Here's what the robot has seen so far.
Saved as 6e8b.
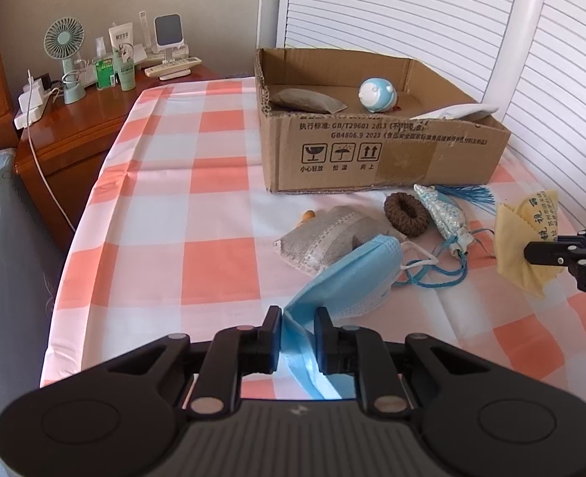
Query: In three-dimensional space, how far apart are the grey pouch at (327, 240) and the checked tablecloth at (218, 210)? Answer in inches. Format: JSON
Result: {"answer_in": 4.1}
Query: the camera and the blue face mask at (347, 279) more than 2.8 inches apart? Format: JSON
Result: {"answer": true}
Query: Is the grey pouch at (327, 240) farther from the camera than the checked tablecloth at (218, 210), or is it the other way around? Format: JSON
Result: {"answer": "checked tablecloth"}
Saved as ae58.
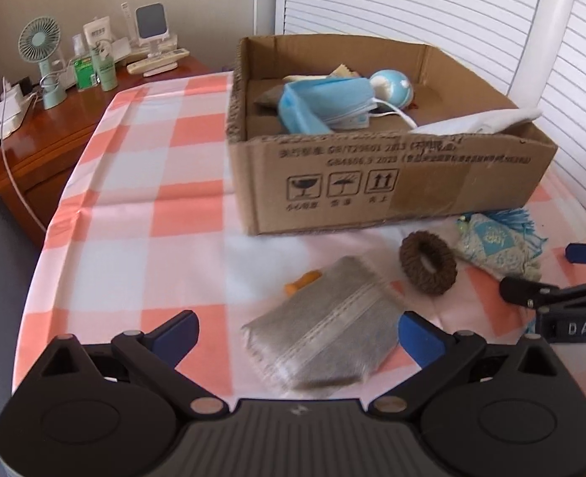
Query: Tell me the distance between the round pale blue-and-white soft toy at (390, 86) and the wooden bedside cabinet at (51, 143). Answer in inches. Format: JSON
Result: {"answer_in": 20.4}
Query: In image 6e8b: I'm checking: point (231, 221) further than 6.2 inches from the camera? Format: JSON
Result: {"answer": true}
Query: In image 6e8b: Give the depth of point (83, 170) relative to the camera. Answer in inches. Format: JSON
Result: {"answer_in": 19.4}
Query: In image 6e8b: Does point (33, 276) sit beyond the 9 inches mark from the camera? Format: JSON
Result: {"answer": true}
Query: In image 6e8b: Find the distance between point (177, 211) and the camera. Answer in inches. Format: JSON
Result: {"answer_in": 10.0}
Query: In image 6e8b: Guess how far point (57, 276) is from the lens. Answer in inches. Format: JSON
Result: {"answer_in": 20.4}
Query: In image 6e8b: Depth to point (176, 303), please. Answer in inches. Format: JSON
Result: {"answer_in": 7.8}
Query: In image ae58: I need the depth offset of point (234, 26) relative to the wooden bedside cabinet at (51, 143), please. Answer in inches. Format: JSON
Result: {"answer_in": 15.7}
